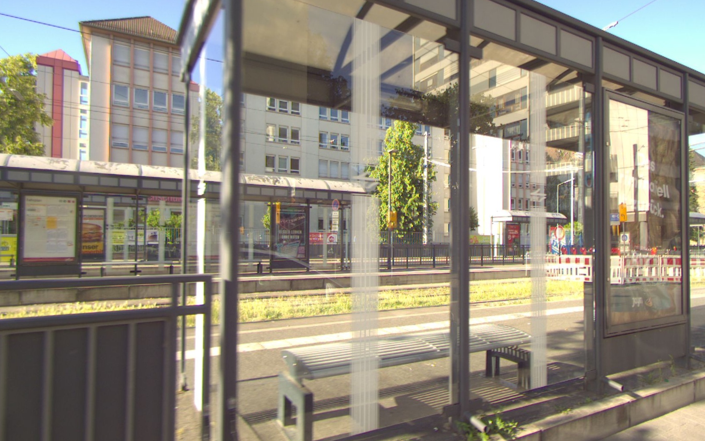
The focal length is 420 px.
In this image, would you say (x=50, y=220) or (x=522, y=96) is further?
(x=50, y=220)

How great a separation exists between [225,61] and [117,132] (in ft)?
126

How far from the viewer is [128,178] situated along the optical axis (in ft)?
36.5

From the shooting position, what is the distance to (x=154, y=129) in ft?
119

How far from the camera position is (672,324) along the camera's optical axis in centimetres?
373

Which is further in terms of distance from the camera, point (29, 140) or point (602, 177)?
point (29, 140)

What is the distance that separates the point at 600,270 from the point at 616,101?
1329 mm

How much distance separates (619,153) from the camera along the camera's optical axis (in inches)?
133

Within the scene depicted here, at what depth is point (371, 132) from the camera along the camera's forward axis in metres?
2.22

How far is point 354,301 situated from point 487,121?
5.44 m

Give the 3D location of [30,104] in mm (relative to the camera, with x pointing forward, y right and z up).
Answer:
(35335, -26381, 9108)

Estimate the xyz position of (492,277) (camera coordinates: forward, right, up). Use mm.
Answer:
(14656, 4915, -1937)

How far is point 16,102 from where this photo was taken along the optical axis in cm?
3440

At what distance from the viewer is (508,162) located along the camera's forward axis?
56.8 metres

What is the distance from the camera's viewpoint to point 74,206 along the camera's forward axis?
11994mm

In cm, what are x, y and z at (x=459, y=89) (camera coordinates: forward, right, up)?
(249, 63, 74)

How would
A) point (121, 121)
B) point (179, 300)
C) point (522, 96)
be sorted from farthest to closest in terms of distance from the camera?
point (121, 121)
point (179, 300)
point (522, 96)

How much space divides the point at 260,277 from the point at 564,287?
8762 millimetres

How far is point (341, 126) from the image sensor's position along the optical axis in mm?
2158

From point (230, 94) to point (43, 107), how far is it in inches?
1967

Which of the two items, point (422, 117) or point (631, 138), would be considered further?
point (422, 117)

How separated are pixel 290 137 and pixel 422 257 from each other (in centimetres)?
3034

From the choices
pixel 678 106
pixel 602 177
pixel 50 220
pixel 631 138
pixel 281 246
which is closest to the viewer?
pixel 602 177
